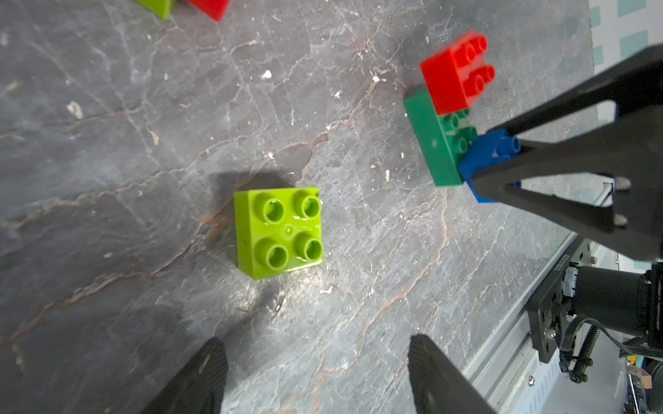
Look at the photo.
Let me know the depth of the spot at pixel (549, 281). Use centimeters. The depth is 32 centimeters.
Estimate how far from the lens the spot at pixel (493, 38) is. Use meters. Close to 0.25 meters.
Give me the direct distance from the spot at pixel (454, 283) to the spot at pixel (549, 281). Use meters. It's about 0.18 meters.
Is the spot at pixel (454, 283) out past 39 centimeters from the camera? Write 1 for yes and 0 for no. 0
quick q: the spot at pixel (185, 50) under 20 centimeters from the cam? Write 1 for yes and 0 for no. 1
